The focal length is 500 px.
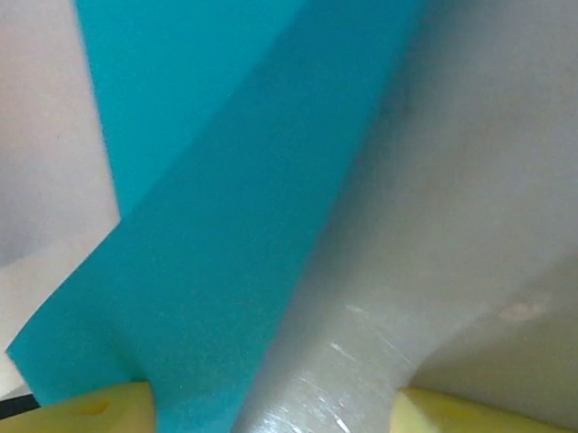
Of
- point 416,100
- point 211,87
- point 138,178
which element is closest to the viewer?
point 416,100

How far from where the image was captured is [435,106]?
6.6 centimetres

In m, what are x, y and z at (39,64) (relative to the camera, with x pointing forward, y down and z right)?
(0.123, -0.038, -0.062)

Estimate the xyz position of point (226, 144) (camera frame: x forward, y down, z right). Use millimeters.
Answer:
(91, -13, -11)

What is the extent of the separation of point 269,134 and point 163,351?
53 millimetres

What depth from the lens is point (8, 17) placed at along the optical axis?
123mm

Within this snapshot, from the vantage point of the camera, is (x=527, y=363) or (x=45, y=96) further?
(x=45, y=96)

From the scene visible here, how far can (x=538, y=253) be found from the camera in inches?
2.57

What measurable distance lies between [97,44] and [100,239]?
0.186 ft

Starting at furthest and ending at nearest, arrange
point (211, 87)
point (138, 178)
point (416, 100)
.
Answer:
point (138, 178), point (211, 87), point (416, 100)

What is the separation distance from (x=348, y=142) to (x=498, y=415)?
0.156 ft

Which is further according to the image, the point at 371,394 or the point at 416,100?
the point at 371,394

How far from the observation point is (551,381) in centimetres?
7.1

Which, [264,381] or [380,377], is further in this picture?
[264,381]

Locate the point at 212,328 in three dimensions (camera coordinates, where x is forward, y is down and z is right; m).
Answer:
(0.103, 0.023, -0.016)

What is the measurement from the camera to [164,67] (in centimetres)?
9.5

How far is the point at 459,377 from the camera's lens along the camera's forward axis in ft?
0.264

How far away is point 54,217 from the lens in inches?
6.03

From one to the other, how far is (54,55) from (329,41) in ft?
0.256

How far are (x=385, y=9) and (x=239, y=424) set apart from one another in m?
0.109

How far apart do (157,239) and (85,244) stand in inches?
2.26

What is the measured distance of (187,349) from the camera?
0.344 feet

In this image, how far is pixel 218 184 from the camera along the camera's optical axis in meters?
0.094
